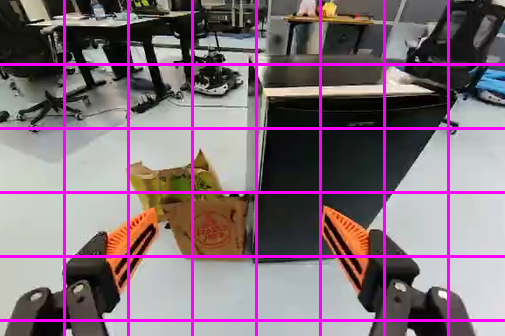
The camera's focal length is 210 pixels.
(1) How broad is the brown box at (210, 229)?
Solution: Around 32.5 cm
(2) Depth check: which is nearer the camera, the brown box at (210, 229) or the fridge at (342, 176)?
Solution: The fridge
